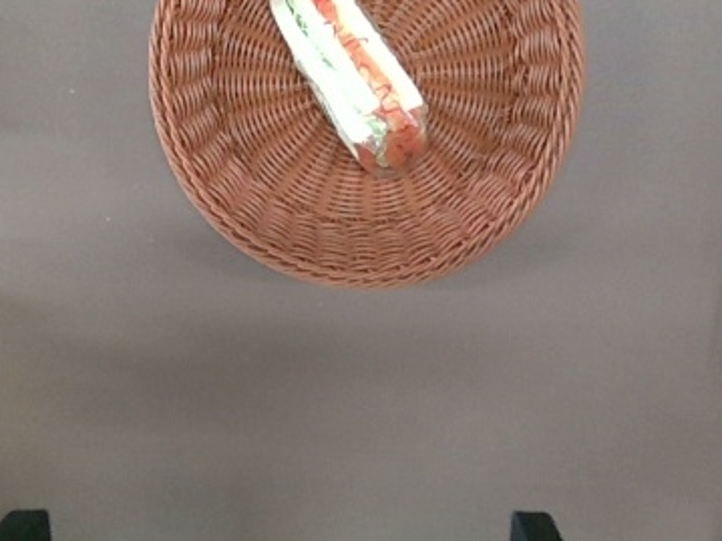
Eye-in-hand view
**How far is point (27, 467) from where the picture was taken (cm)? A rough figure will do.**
approximately 67 centimetres

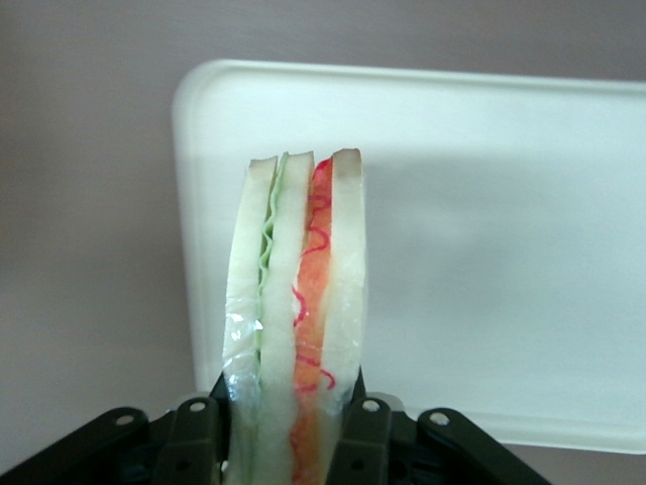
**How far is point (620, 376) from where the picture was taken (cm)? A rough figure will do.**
approximately 29 centimetres

